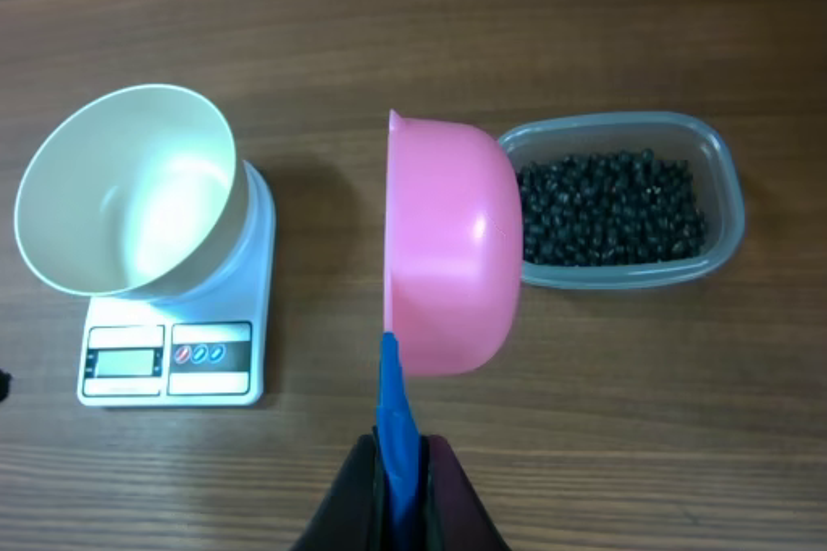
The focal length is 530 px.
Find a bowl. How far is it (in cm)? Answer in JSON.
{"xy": [130, 207], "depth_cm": 43.3}
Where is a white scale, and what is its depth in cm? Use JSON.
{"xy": [173, 351], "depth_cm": 40.4}
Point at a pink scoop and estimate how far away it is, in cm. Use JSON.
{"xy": [453, 239], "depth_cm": 11.2}
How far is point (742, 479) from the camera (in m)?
0.335
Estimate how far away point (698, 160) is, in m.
0.352
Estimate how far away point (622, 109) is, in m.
0.439
